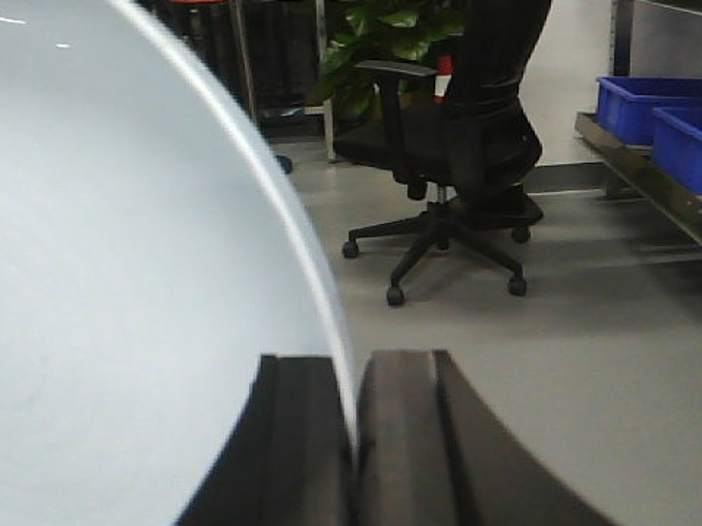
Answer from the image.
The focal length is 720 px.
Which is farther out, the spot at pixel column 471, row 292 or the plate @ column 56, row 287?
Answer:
The spot at pixel column 471, row 292
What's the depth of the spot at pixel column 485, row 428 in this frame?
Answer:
9.3 centimeters
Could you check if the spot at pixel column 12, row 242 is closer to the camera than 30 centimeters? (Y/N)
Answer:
Y
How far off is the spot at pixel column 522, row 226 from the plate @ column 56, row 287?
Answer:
244.1 centimeters
